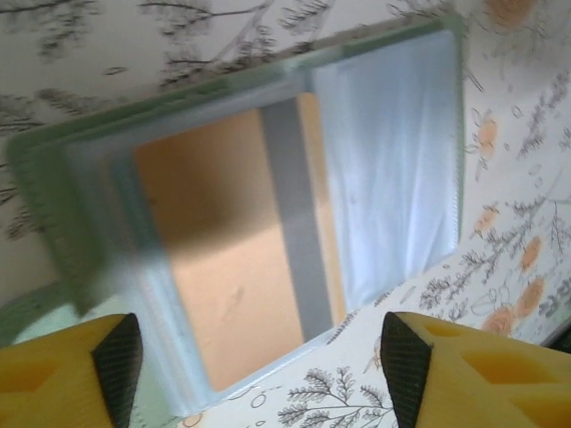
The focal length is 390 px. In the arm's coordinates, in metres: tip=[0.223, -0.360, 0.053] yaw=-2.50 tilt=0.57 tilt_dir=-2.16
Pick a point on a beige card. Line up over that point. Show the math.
Beige card: pixel (231, 249)
Spot straight below the gripper: (208, 279)
Offset right in the image: about 0.007 m
Offset up in the image: about 0.008 m
Image right, in the arm's axes = (cos(yaw), sin(yaw)) = (cos(-2.50), sin(-2.50)) = (-0.801, -0.598)
Image up, in the arm's axes = (-sin(yaw), cos(yaw)) = (0.598, -0.801)
Move = offset right * image right + offset up * image up = 0.007 * (-0.801, -0.598) + 0.008 * (0.598, -0.801) = (-0.001, -0.011) m
New position = tip + move = (0.223, -0.360) + (-0.001, -0.011) = (0.222, -0.371) m
Length of the move = sqrt((-0.001)^2 + (-0.011)^2) = 0.011 m
Lined up before moving (within 0.02 m)? 0.011 < 0.02, so yes
